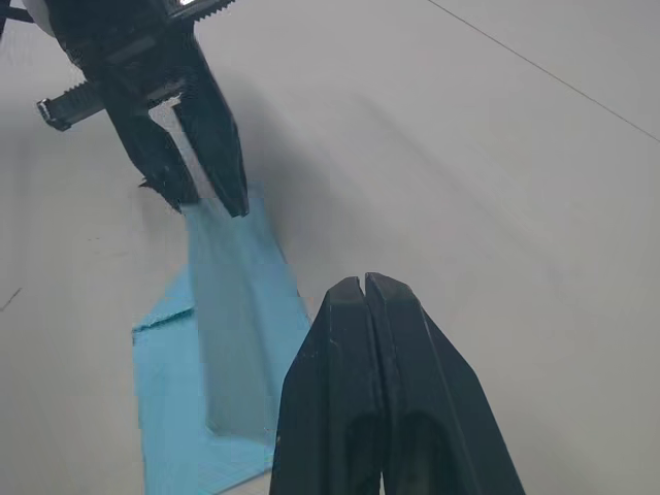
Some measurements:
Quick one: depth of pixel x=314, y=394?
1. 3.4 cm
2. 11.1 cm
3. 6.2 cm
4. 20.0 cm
3.
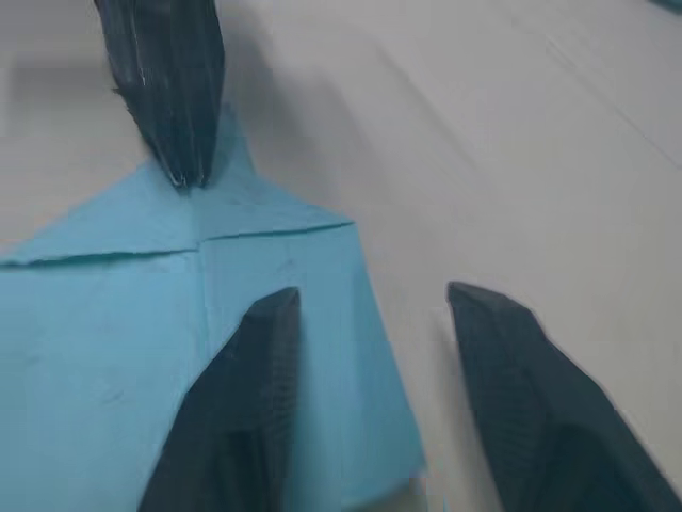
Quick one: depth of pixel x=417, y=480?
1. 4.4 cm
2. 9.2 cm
2.
